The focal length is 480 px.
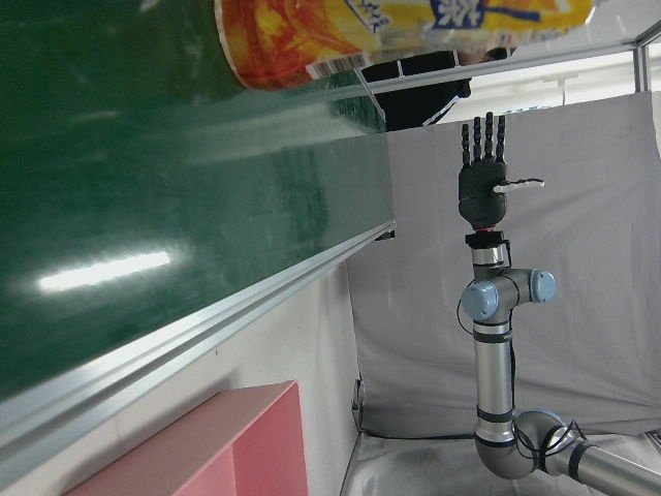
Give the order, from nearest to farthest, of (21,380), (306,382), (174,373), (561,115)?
(21,380) < (174,373) < (306,382) < (561,115)

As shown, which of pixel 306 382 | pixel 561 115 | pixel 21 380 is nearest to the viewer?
pixel 21 380

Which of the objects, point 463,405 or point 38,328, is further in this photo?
point 463,405

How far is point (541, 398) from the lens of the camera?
1486 mm

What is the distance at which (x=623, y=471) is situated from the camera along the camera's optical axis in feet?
3.210

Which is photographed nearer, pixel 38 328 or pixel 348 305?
pixel 38 328

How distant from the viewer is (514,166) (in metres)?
1.430

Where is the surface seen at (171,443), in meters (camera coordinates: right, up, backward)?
(-0.152, -0.187, -0.453)

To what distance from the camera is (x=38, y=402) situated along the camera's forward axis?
0.120 meters

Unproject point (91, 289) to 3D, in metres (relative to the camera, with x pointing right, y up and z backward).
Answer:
(-0.071, -0.012, -0.140)

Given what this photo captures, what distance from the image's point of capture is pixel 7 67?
0.118m

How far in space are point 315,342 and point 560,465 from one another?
613 mm

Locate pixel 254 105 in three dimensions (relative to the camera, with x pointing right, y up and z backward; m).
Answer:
(-0.047, 0.086, -0.288)

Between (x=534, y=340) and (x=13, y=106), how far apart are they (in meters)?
1.563

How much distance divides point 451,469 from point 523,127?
1.009 m

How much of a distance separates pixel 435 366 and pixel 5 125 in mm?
1559

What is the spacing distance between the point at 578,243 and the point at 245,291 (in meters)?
1.401

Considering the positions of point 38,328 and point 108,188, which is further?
point 108,188

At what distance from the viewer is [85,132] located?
14.3cm

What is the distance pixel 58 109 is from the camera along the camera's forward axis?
0.133m

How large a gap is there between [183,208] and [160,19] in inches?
3.00

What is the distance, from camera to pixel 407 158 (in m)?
1.492

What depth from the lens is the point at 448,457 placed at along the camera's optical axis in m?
1.395
